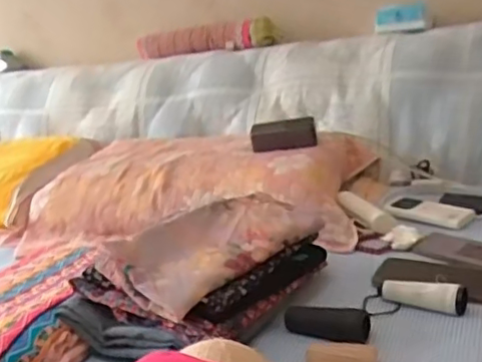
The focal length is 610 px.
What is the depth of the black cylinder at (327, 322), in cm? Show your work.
Edges: (284, 323), (371, 326)
Real span ~ 10.9 cm
Span in pixels = sqrt((371 - 284)**2 + (326 - 323)**2) = 87 px
Depth = focal length * real span / span in pixels = 610 * 10.9 / 87 = 76.4 cm
